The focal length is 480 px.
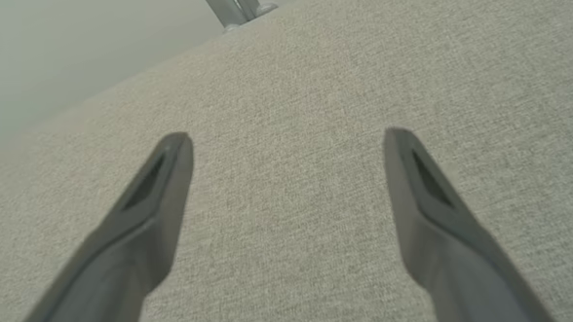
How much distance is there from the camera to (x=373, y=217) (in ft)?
0.721

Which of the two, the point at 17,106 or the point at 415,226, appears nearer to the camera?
the point at 415,226

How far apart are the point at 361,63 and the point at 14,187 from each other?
0.319m

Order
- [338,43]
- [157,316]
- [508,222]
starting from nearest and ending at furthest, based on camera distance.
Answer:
1. [508,222]
2. [157,316]
3. [338,43]

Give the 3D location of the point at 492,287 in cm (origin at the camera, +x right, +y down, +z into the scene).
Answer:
(2.9, 1.8, 7.2)

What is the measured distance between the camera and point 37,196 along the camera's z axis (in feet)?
1.246

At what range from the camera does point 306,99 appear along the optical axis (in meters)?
0.295

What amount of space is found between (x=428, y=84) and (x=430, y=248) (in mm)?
189

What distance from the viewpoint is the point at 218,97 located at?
349 millimetres

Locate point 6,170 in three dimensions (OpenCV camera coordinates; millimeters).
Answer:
(-267, 10, 454)

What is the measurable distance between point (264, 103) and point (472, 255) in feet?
0.809

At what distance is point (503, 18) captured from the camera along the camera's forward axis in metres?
0.265

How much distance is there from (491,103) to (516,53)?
1.41 inches

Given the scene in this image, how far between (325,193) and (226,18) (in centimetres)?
58.2

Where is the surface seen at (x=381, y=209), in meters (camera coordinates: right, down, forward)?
(0.042, 0.021, 0.220)

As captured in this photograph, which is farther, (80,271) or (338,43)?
(338,43)

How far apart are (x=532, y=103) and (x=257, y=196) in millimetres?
140

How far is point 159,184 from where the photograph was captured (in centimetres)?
9.0

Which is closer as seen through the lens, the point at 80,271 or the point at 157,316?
the point at 80,271

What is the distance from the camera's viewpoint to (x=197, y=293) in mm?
238

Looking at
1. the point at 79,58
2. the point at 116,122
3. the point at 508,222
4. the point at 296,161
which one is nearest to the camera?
the point at 508,222

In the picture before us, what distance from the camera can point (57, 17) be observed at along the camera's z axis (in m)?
0.737

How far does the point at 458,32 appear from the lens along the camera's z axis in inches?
10.75
